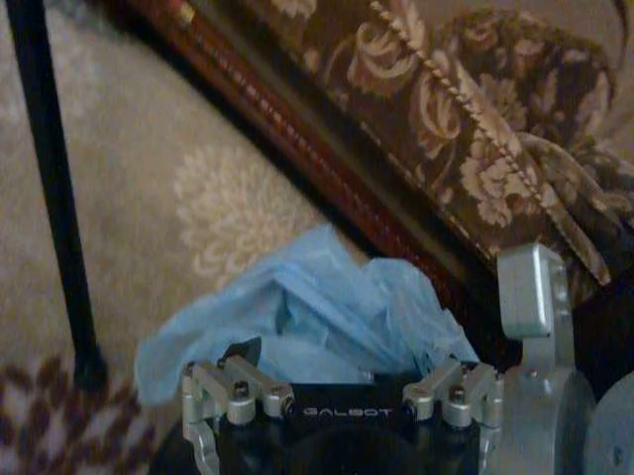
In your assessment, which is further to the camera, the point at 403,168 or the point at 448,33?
the point at 448,33

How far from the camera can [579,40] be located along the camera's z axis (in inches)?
51.68

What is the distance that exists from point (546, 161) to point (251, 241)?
0.92m

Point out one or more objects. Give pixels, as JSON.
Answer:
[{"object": "garbage bag", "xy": [317, 316]}]

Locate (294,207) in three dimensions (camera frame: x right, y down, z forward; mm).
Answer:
(-77, -69, 915)

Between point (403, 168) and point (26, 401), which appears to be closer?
point (26, 401)

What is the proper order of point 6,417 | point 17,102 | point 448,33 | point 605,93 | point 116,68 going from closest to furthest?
point 6,417
point 17,102
point 116,68
point 448,33
point 605,93

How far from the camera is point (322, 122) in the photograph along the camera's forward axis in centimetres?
82.4

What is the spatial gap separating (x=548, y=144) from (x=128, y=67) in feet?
4.05

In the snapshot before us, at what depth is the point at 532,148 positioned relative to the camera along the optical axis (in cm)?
105.4

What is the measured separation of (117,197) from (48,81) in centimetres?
33.3

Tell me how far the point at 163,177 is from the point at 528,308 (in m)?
0.65

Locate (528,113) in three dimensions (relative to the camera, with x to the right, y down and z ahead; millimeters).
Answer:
(855, -392, 1326)

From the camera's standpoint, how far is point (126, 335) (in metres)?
0.46

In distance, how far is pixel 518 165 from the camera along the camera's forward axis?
777 millimetres

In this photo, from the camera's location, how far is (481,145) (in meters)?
0.75

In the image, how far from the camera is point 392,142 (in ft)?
2.41

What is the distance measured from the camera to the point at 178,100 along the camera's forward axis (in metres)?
0.81
